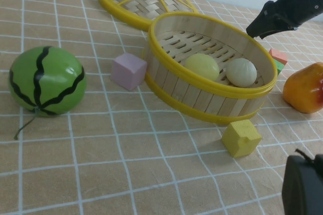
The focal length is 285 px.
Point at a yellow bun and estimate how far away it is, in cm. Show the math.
Position in the image: (201, 66)
Opposite edges: (188, 57), (219, 74)
Size in the image = sqrt((219 - 188)^2 + (74 - 57)^2) = 35 px
True size ≈ 5.3 cm
Distance from the camera = focal length * true size / size in the image = 285 * 5.3 / 35 = 43.2 cm
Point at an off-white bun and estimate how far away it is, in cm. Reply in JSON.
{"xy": [241, 72], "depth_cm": 44.1}
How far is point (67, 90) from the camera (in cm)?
29.4
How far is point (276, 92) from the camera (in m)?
0.546
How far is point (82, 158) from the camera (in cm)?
29.8
